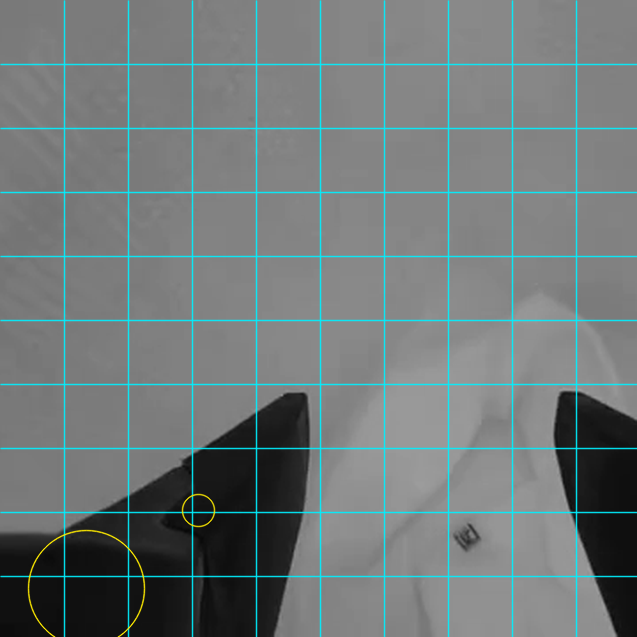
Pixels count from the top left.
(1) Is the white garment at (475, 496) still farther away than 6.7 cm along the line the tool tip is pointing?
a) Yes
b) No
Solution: a
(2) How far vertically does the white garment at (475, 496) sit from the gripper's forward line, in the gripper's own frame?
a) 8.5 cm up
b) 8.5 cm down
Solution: b
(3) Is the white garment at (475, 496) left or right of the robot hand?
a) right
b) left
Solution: a
